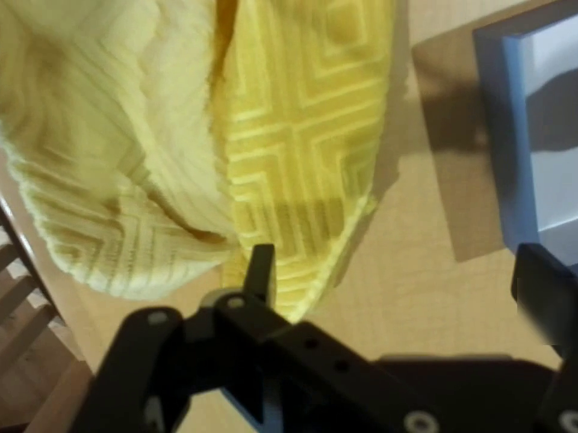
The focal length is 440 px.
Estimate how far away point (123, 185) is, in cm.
25.0
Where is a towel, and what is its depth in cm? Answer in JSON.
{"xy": [187, 110], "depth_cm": 24.0}
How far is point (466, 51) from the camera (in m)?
0.262
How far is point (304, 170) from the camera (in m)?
0.224
